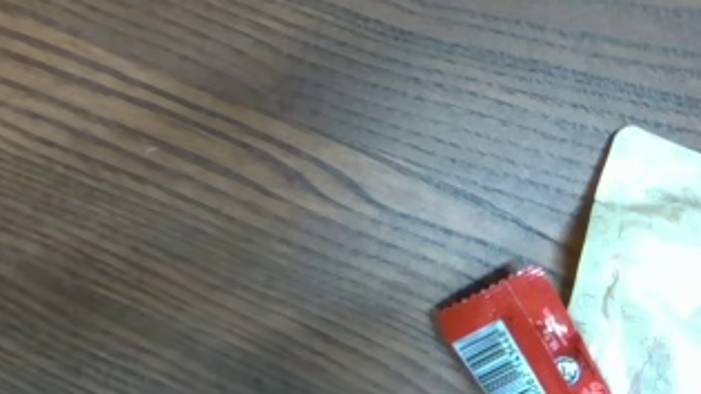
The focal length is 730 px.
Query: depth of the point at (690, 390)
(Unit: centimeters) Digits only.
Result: 21.9
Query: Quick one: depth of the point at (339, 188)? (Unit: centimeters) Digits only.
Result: 22.7
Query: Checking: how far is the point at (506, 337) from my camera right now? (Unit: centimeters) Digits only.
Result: 21.7
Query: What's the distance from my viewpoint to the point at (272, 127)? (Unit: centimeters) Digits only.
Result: 22.7
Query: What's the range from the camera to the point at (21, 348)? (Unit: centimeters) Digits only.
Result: 21.9
